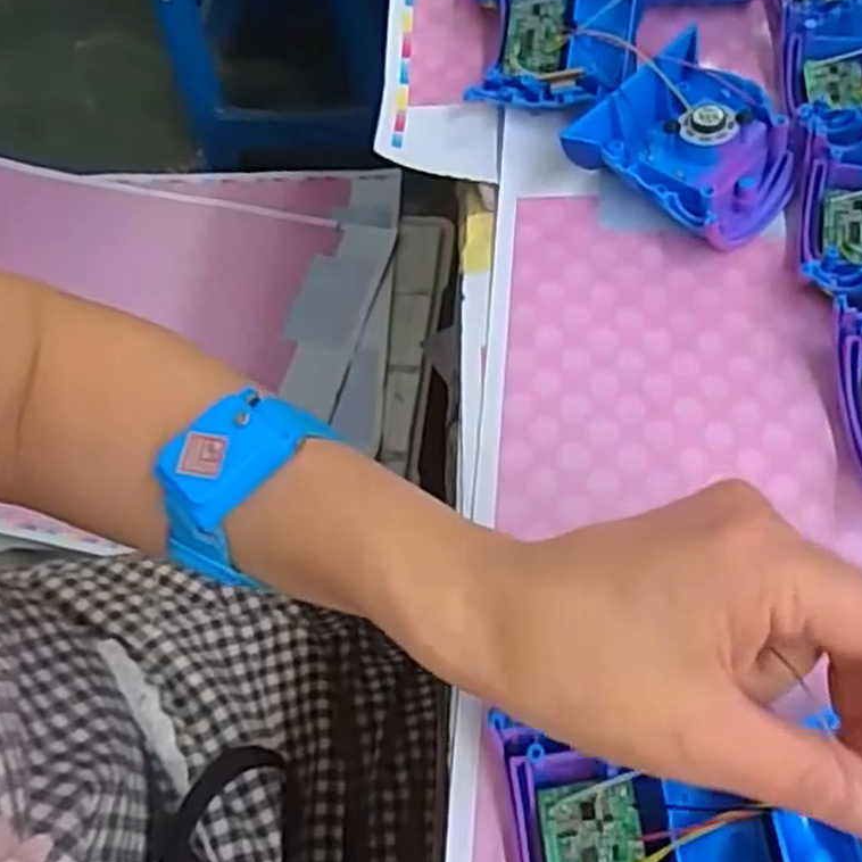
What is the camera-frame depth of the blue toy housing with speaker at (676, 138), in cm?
41.8
